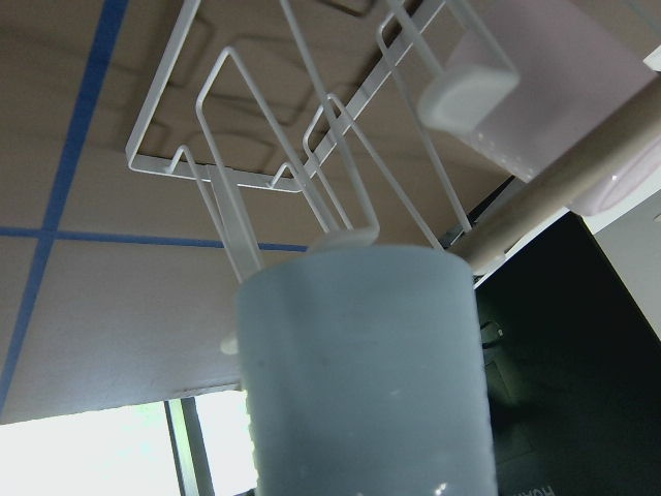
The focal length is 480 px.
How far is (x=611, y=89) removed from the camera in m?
0.175

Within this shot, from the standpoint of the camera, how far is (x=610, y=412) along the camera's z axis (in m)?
0.514

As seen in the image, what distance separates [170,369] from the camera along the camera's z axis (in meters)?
0.624

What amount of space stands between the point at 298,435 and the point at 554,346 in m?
0.550

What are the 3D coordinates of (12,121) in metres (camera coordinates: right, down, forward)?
(-0.172, -0.068, 0.257)

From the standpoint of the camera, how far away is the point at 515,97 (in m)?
0.190

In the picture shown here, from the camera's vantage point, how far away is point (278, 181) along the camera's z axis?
36.9 centimetres

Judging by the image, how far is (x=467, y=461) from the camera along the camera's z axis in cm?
10.8

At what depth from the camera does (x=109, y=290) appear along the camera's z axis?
1.393 feet

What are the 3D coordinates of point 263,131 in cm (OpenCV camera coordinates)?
(-4.6, -7.8, 32.6)

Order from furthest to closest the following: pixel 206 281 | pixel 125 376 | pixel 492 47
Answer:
pixel 125 376 → pixel 206 281 → pixel 492 47

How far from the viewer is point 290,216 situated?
0.423 metres

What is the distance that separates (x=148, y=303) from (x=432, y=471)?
0.413 m

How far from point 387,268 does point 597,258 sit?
50.5 cm

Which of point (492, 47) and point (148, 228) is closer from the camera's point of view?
point (492, 47)

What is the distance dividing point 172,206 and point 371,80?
0.171m

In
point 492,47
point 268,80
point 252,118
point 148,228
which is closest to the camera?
point 492,47

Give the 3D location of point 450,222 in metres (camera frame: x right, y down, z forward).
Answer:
(0.137, -0.027, 0.547)

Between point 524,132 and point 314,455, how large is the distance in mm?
151

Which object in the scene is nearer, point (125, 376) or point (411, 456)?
point (411, 456)

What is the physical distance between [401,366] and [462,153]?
0.360 metres

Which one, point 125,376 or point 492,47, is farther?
point 125,376

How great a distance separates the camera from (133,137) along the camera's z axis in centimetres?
28.6
